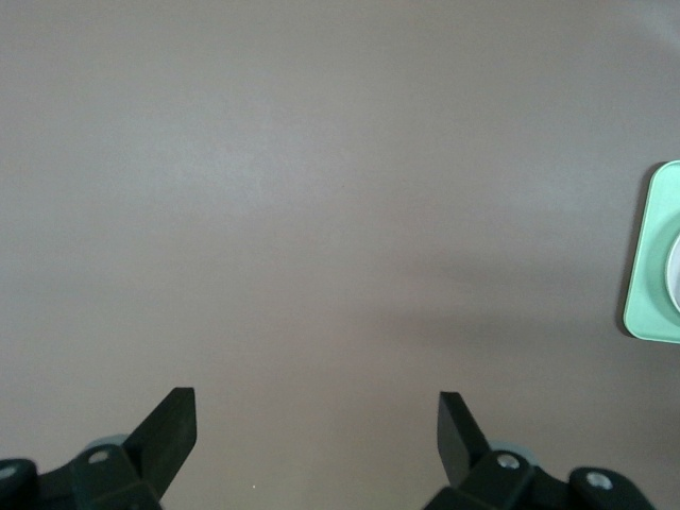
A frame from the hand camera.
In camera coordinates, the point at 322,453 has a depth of 666 mm.
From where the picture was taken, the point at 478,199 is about 613 mm away.
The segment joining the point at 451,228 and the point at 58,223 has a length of 609 mm.
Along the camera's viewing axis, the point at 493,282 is 625 mm out.
